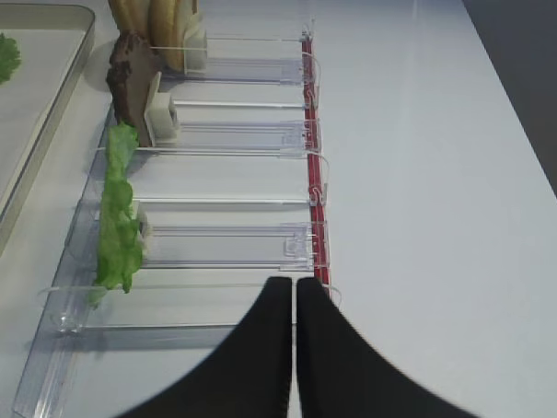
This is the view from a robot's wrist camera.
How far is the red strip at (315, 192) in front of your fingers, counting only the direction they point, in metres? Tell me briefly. 0.248 meters from the fingertips.
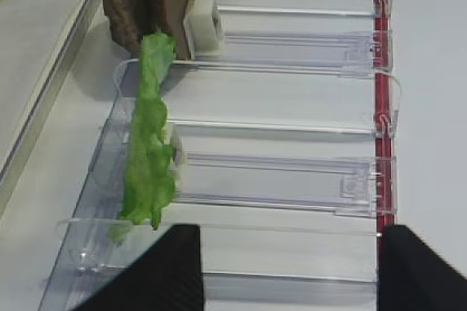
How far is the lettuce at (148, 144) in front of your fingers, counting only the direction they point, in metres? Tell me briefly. 0.130 meters from the fingertips.
